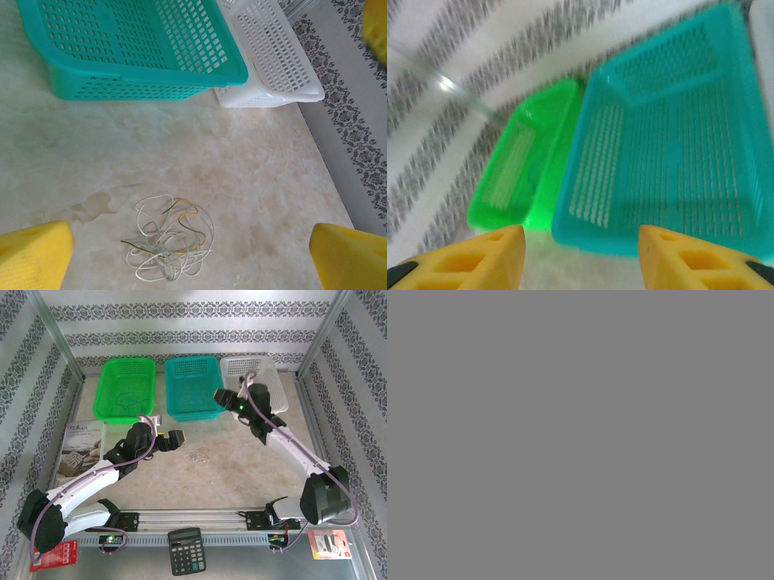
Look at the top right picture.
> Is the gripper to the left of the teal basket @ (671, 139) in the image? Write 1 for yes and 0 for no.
1
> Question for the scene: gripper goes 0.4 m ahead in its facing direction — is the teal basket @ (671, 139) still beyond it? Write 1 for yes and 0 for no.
0
